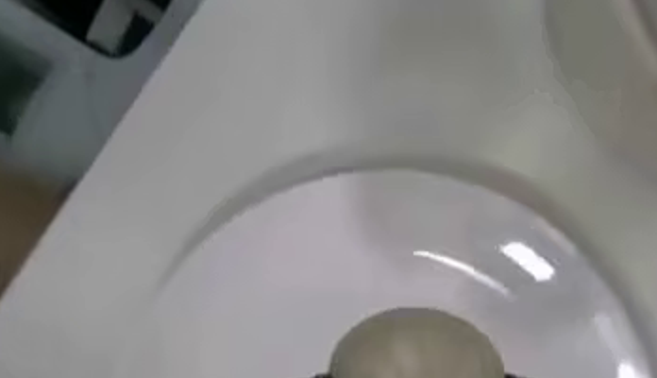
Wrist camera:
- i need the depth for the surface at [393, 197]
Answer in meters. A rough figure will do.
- 0.36 meters
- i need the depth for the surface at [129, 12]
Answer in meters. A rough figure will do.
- 0.91 meters
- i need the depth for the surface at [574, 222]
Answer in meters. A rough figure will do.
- 0.39 meters
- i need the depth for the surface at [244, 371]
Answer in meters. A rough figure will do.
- 0.36 meters
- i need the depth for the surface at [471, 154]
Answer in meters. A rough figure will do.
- 0.39 meters
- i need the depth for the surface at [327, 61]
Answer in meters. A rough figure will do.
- 0.40 meters
